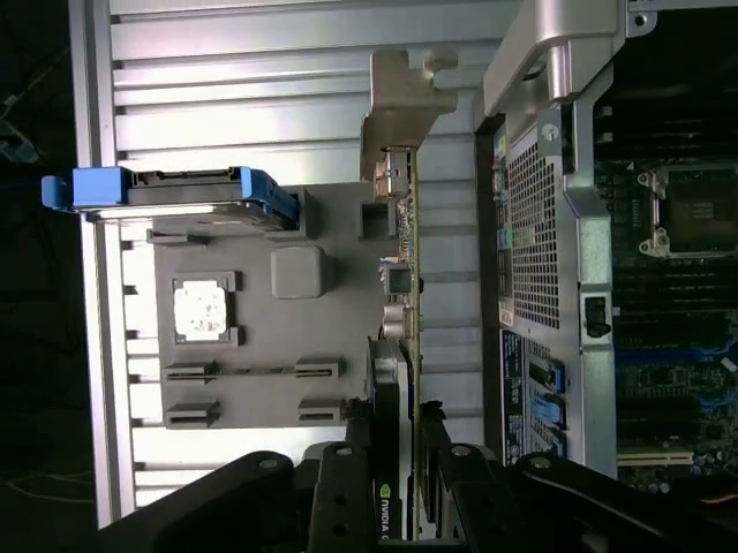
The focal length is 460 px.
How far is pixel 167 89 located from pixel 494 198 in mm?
300

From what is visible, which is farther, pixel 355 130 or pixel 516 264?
pixel 355 130

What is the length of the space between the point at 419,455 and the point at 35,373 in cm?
150.2

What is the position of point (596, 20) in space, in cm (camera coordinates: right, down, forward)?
(11.1, -12.8, 21.8)

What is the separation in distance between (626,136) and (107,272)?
0.46 m

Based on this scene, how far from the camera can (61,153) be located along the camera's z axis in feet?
4.13

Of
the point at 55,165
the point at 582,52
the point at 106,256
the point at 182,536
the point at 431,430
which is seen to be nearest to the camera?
the point at 182,536

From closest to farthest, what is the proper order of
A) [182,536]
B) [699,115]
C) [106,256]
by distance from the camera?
[182,536] → [699,115] → [106,256]

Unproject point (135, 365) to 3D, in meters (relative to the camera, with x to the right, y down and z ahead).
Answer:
(-0.210, 0.076, 0.407)

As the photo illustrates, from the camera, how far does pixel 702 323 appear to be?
1.203 feet

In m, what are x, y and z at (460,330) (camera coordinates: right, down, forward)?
(0.080, 0.041, 0.392)

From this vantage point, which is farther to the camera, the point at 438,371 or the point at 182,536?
the point at 438,371

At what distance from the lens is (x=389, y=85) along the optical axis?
0.408 ft

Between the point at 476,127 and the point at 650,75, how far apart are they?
5.01 inches

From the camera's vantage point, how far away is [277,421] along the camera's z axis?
394 millimetres

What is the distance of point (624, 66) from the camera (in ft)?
1.00

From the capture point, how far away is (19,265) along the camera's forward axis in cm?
126.8

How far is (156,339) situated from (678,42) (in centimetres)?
44.2

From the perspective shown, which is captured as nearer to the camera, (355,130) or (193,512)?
(193,512)

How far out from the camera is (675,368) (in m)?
0.37

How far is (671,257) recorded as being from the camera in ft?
1.20

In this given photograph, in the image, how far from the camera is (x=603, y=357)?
0.22 metres

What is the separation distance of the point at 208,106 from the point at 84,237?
0.16 meters
